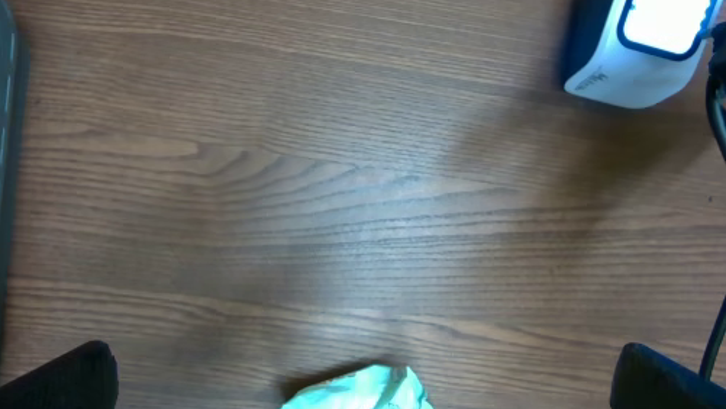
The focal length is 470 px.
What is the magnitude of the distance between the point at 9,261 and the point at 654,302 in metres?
0.552

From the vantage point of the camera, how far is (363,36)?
0.411m

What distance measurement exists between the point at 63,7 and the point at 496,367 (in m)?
0.471

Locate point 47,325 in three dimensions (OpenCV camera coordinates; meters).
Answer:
(-0.246, 0.094, 0.360)

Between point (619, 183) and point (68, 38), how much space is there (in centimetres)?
49.5

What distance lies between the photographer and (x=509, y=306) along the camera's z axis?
41.6cm

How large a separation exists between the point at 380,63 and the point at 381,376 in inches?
10.29

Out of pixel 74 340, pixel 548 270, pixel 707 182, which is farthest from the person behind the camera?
pixel 707 182

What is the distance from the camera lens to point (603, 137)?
17.28 inches

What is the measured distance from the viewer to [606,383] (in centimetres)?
9.0

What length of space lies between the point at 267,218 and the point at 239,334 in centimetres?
9.7

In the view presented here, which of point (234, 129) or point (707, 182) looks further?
point (707, 182)

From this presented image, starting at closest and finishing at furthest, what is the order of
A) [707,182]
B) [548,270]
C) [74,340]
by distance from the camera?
[74,340]
[548,270]
[707,182]

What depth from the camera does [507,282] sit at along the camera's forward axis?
1.368 ft

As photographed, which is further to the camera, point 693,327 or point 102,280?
point 693,327

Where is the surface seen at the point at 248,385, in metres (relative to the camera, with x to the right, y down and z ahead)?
(-0.093, 0.146, 0.380)

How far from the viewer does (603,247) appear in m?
0.432

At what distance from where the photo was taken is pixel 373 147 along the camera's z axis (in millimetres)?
406

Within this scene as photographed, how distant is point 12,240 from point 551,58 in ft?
1.581

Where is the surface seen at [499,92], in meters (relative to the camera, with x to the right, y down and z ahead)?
(0.123, -0.102, 0.426)

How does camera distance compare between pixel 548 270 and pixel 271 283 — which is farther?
pixel 548 270

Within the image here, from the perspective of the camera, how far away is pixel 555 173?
43.0cm

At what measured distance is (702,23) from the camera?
14.77 inches
